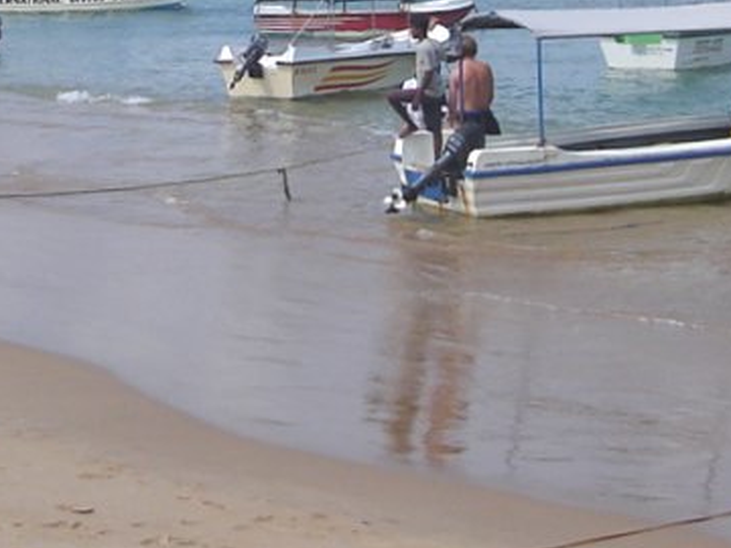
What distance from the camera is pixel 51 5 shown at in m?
45.4

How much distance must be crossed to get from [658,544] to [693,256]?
23.1ft

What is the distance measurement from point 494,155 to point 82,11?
1282 inches

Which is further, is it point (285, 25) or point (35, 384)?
point (285, 25)

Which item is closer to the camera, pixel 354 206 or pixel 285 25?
pixel 354 206

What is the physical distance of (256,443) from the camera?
7931mm

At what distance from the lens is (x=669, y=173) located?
15.6 meters

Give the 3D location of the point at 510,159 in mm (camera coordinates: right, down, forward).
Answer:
(1254, -990, 14857)

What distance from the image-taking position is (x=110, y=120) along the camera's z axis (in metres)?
23.1

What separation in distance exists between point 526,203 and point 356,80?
10697 millimetres

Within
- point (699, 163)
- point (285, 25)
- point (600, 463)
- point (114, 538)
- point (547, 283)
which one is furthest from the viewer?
point (285, 25)

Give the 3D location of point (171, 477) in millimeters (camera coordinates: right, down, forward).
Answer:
(-804, 847, 7239)

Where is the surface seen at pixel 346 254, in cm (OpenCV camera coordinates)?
(-15, -15, 1331)

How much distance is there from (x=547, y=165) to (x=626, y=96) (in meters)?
11.1

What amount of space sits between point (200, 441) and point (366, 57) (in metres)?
17.8

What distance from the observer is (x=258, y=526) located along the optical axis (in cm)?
652

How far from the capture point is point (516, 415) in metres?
8.64

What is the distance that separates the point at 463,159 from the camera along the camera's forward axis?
14816 millimetres

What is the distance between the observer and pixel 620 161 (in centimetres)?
1532

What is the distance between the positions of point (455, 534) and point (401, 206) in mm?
8607

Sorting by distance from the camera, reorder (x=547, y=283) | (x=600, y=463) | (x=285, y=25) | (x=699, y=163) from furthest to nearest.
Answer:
1. (x=285, y=25)
2. (x=699, y=163)
3. (x=547, y=283)
4. (x=600, y=463)

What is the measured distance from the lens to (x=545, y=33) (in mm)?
15350

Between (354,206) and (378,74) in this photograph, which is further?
(378,74)
